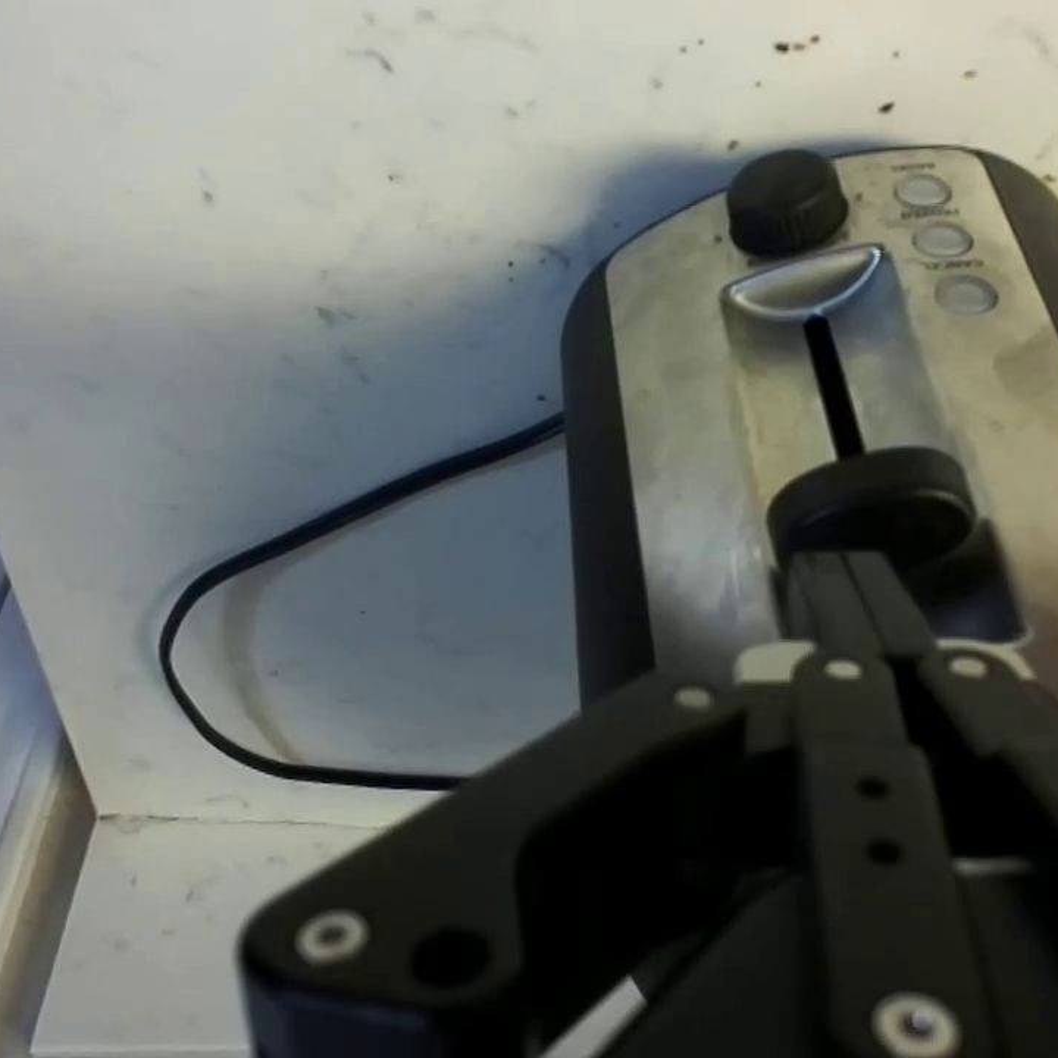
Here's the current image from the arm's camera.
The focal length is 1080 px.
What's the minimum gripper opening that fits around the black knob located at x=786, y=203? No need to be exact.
1 in
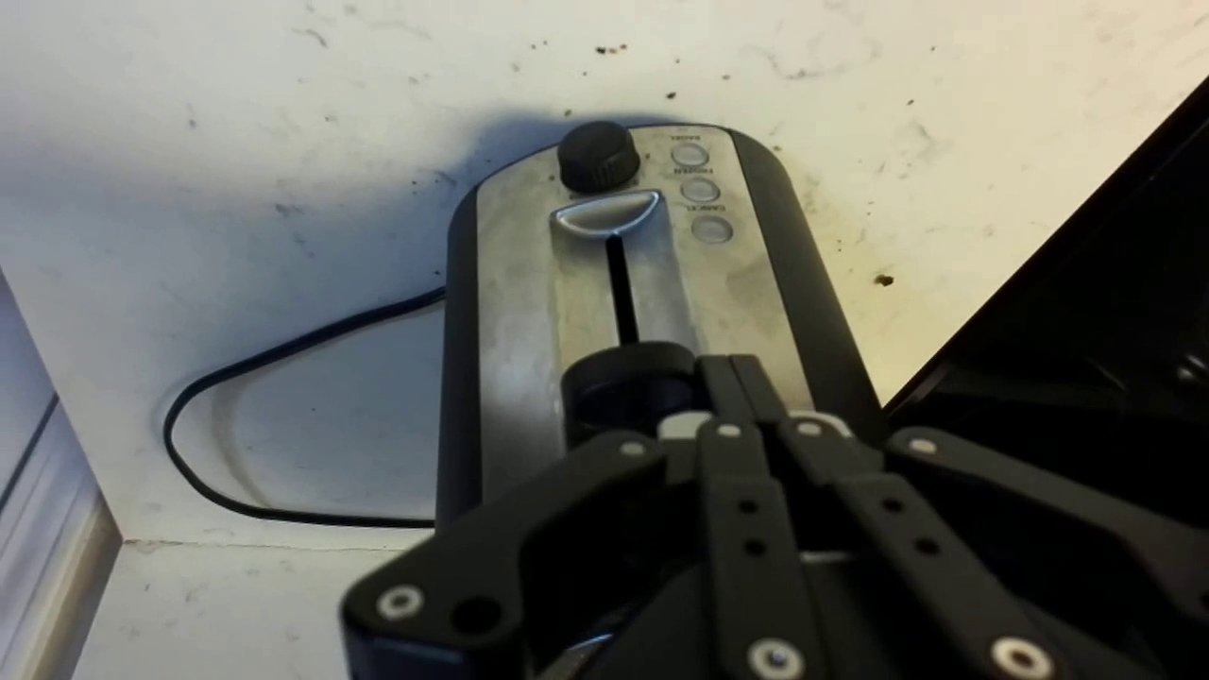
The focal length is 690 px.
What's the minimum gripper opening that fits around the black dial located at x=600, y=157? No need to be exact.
1 in
